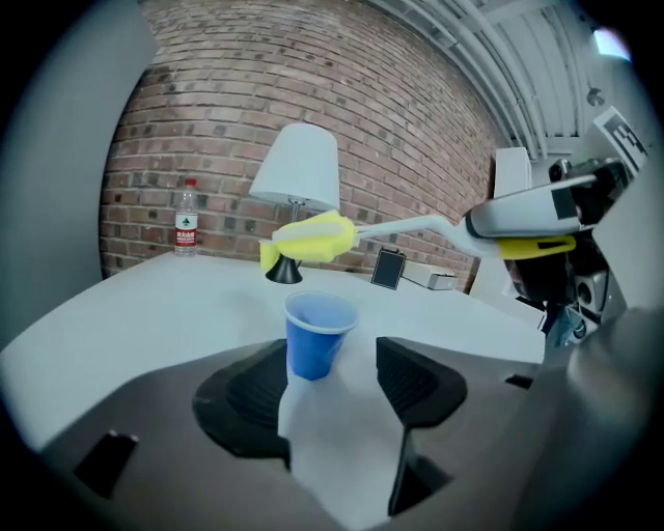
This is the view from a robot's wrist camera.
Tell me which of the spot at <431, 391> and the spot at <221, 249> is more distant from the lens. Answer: the spot at <221, 249>
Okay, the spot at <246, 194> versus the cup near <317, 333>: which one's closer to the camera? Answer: the cup near <317, 333>
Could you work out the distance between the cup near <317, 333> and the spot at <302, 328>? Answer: approximately 1.3 cm
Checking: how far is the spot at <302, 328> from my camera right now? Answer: approximately 11.4 cm
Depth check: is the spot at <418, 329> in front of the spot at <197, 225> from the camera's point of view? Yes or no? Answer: yes
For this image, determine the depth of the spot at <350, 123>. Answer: approximately 46.1 cm
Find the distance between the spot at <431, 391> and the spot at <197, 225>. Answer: approximately 59.9 cm
